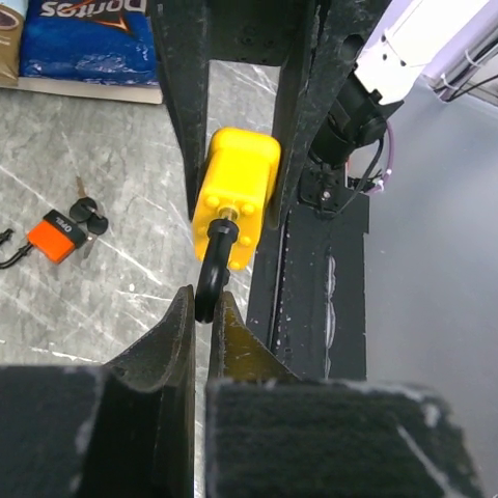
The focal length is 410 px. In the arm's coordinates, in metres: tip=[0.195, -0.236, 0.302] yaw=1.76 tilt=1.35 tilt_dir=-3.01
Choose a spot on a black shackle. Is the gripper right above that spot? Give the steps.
Black shackle: pixel (212, 273)
Going straight down, the gripper lands at: (210, 299)
Error right in the image ≈ -0.005 m
Error up in the image ≈ 0.002 m
Image right, in the arm's axes = (cos(yaw), sin(yaw)) = (cos(1.76), sin(1.76)) = (-0.188, 0.982)
Image up, in the arm's axes = (-sin(yaw), cos(yaw)) = (-0.982, -0.188)
Move = error right × image right + error up × image up = -0.005 × (-0.188, 0.982) + 0.002 × (-0.982, -0.188) = (-0.001, -0.005) m
Goal = tip + move = (0.195, -0.236) + (-0.001, -0.005) = (0.194, -0.241) m
Distance to move = √((-0.001)² + (-0.005)²) = 0.005 m
Lined up (within 0.02 m)? 0.005 < 0.02, so yes
